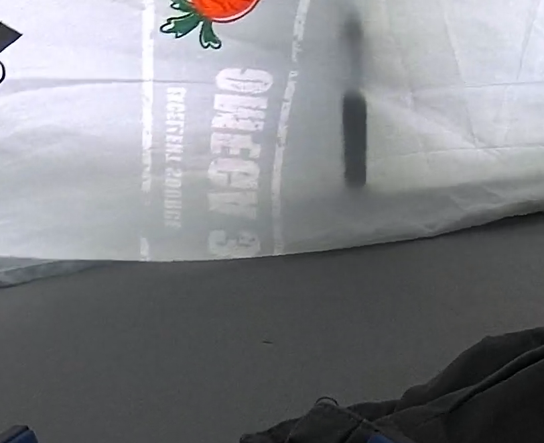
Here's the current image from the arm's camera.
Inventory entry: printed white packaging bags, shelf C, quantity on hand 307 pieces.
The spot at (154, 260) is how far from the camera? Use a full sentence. The spot at (154, 260) sits 0.294 m from the camera.
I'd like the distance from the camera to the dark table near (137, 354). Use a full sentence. In this image, the depth of the dark table near (137, 354) is roughly 0.240 m.
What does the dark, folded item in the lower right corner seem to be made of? It seems to be made of cloth.
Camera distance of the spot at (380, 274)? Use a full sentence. Along the camera's viewing axis, the spot at (380, 274) is 0.281 m out.
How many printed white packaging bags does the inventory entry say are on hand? The entry says 307 pieces are on hand.
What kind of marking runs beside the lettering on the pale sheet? Broken, worn-looking white lines
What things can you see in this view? There is a pale printed sheet or bag, a grey surface, some dark fabric, and bits of blue at the bottom edge.
